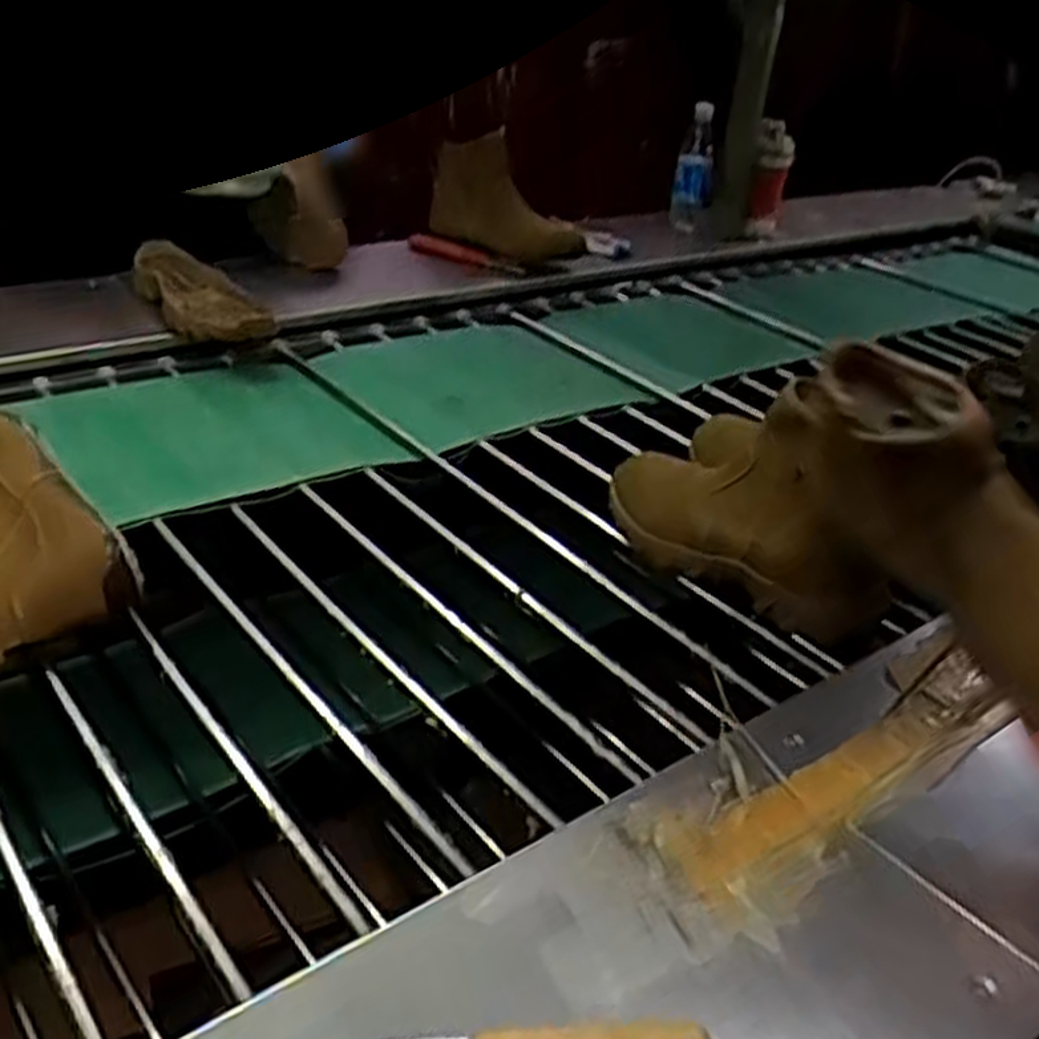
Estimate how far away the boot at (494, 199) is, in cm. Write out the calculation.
Edges: (429, 229), (580, 229)
Actual size ≈ 22.3 cm
Apparent size = 580 − 429 = 151 px
Focal length ≈ 1060 px
Distance = focal length × actual size ÷ apparent size = 1060 × 22.3 ÷ 151 = 156.5 cm
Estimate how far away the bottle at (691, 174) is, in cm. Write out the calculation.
Edges: (702, 100), (685, 232)
Actual size ≈ 22.2 cm
Apparent size = √((702 − 685)² + (232 − 100)²) = 133 px
Distance = focal length × actual size ÷ apparent size = 1060 × 22.2 ÷ 133 = 176.9 cm
